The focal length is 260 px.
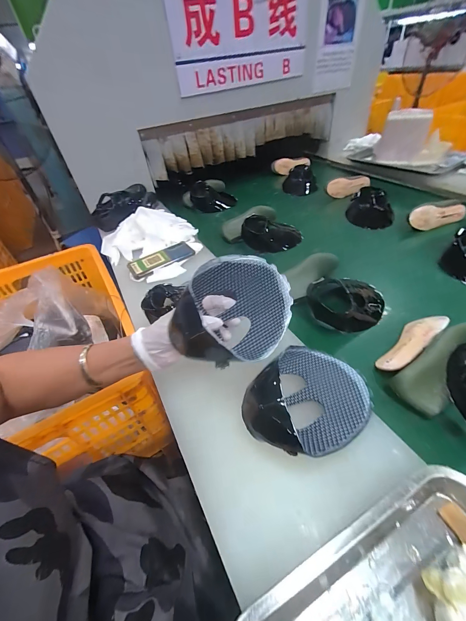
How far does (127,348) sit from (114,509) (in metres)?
0.210

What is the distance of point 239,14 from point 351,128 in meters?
0.659

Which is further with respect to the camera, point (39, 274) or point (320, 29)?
point (320, 29)

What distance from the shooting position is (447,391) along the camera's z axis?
0.372m

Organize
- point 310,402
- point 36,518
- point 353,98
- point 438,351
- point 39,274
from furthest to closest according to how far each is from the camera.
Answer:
1. point 353,98
2. point 39,274
3. point 438,351
4. point 310,402
5. point 36,518

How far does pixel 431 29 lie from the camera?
1.588 metres

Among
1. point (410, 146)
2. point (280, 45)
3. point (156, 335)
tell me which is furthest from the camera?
point (410, 146)

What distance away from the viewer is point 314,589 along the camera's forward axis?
0.227m

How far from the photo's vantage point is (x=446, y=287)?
57.8 cm

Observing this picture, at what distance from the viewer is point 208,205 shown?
3.146 feet

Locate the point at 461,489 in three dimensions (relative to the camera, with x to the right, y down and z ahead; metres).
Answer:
(0.234, 0.183, 0.262)

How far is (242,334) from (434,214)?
70.1 centimetres

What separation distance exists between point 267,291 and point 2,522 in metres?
0.349

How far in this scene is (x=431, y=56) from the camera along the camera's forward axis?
1710 mm

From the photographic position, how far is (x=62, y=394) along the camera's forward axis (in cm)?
33.2

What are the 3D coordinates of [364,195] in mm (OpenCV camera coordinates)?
(418, -364, 814)

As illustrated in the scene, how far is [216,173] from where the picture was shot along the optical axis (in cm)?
108.3

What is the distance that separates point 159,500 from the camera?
14.53 inches

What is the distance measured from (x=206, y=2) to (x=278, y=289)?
83.0 centimetres

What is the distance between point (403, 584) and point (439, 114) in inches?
76.65

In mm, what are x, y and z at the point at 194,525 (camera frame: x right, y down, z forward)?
(-54, 303, 360)

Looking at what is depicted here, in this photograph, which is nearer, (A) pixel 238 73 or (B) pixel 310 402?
(B) pixel 310 402
